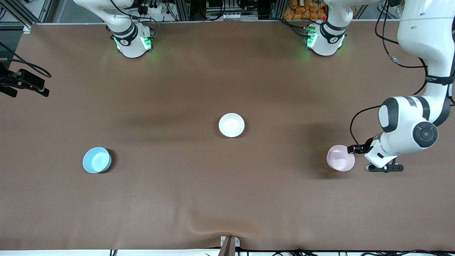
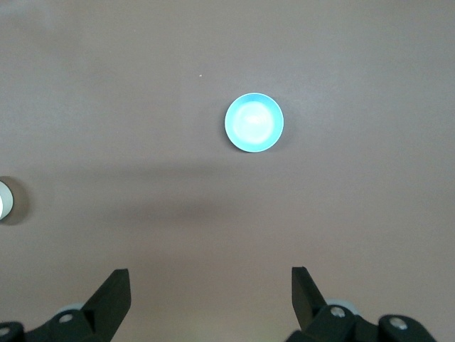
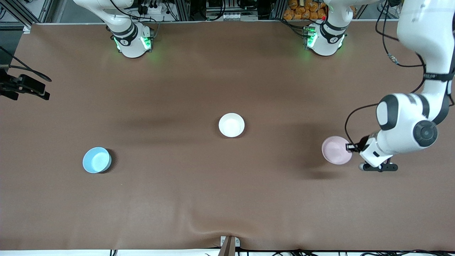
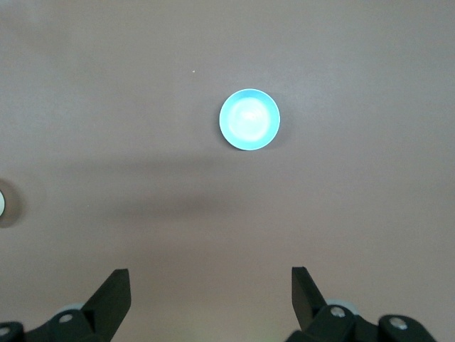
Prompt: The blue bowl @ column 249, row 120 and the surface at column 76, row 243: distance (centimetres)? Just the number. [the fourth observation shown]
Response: 49.7

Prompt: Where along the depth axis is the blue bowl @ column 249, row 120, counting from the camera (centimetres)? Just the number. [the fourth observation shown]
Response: 57.7

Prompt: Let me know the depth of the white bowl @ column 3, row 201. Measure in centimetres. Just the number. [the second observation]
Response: 61.2

